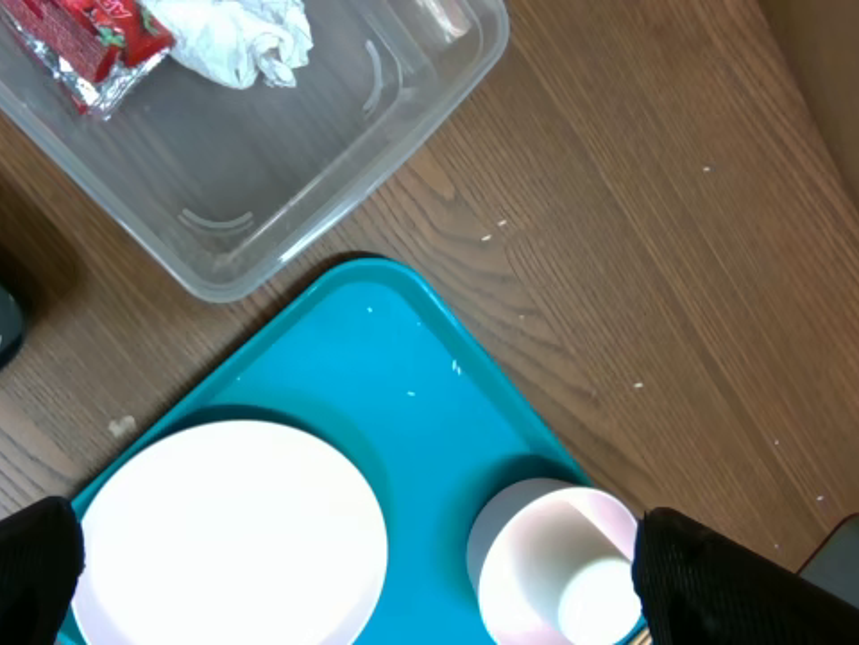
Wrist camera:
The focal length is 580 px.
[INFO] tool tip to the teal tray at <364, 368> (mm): 273
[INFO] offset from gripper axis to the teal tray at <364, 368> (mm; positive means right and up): [3, -114]
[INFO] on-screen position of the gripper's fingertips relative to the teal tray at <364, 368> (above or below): below
